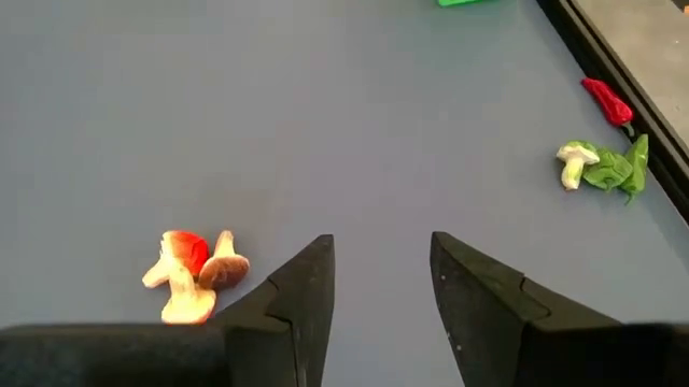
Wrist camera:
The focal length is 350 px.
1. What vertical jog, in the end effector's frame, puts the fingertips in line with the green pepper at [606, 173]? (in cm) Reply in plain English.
The gripper should go 2.0 centimetres down.
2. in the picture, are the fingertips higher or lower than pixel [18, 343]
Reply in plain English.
The fingertips are higher in the picture.
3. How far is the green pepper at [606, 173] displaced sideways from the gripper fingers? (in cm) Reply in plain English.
My estimate is 18.0 centimetres right.
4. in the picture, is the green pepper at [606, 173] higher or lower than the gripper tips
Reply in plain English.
In the picture, the green pepper at [606, 173] appears higher than the gripper tips.
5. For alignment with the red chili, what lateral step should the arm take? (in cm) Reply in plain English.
Should be 21.5 centimetres right.
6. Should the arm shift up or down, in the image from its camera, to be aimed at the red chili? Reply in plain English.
It's up.
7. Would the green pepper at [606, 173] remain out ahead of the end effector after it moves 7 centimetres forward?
Yes.
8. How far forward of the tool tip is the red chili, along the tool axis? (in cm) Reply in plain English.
The red chili: 19.5 centimetres.
